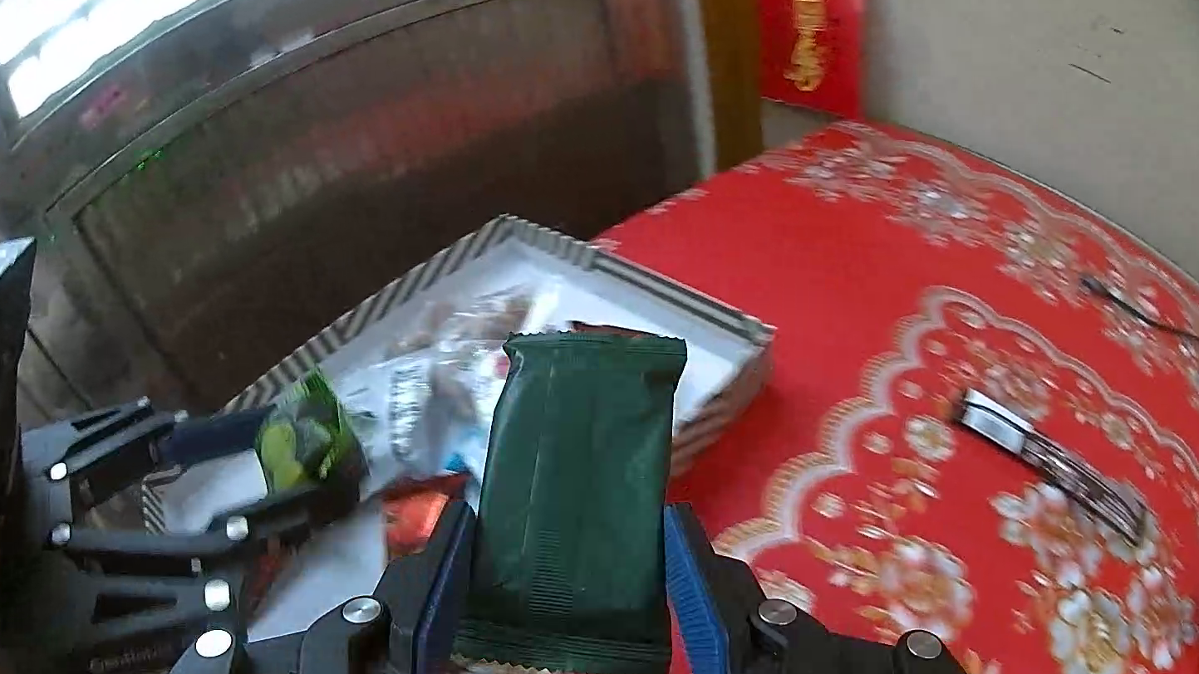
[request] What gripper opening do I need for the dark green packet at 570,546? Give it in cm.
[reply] 4.3 centimeters.
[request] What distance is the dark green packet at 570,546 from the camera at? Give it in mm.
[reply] 114 millimeters.
